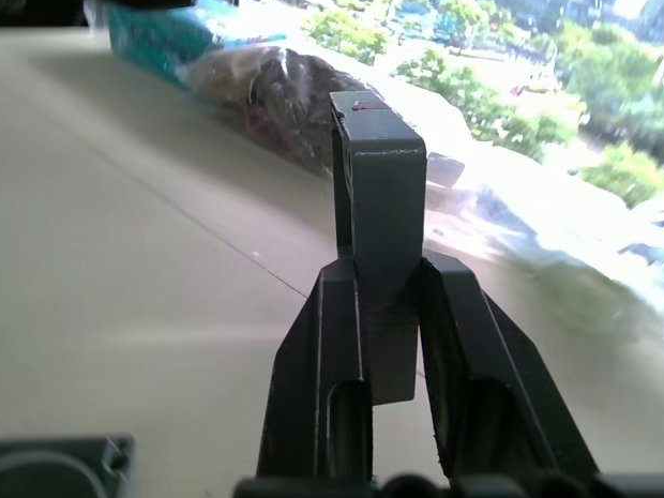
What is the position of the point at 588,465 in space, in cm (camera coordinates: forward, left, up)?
(5.6, -3.5, -3.0)

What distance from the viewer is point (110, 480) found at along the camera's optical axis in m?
0.196

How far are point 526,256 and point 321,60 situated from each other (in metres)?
0.299

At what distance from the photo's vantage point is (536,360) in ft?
0.213

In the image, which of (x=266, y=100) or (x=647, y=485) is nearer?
(x=647, y=485)

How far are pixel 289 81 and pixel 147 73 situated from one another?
0.304m

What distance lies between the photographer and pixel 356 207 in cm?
8.4

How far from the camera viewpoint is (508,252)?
0.445 metres

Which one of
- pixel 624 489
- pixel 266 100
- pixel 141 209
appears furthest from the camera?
pixel 266 100

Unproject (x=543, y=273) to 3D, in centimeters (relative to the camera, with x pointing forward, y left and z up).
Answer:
(43.1, -22.1, -2.6)

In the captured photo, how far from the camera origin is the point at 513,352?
0.066 m

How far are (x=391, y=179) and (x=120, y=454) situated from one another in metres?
0.206

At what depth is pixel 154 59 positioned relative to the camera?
0.583 metres

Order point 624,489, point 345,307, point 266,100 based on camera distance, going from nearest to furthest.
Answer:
point 624,489 → point 345,307 → point 266,100

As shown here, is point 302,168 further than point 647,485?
Yes

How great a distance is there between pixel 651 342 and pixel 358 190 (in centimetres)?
43.8

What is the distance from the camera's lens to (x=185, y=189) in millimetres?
410

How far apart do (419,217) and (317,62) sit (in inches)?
15.83

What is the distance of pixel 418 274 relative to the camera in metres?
0.089

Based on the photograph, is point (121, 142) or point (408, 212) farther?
point (121, 142)

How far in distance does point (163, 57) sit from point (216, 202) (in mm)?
299

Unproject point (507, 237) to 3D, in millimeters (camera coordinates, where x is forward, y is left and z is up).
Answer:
(454, -192, 13)

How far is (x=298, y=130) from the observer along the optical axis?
18.64 inches
